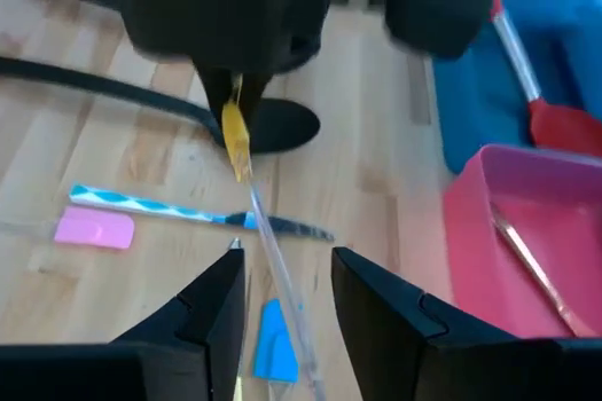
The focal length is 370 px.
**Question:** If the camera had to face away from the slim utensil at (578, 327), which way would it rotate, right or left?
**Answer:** left

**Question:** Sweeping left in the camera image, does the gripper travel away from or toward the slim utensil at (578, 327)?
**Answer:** away from

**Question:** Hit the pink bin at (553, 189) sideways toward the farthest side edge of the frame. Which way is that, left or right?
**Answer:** left

